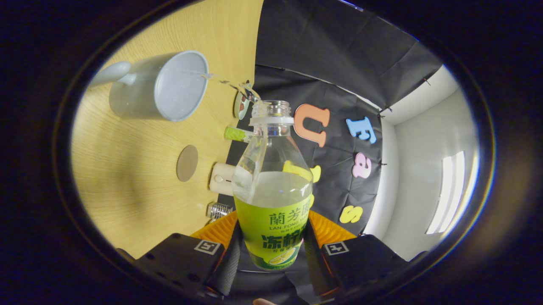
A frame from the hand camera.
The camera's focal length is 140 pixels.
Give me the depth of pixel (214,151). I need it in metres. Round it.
Around 0.60 m.

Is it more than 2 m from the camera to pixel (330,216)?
no

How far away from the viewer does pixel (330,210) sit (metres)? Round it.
0.89 m from the camera.

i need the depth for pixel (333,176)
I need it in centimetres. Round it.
Roughly 93 cm.

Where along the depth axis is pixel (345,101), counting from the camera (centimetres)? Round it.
Maybe 100 cm.

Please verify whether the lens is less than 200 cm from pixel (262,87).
yes

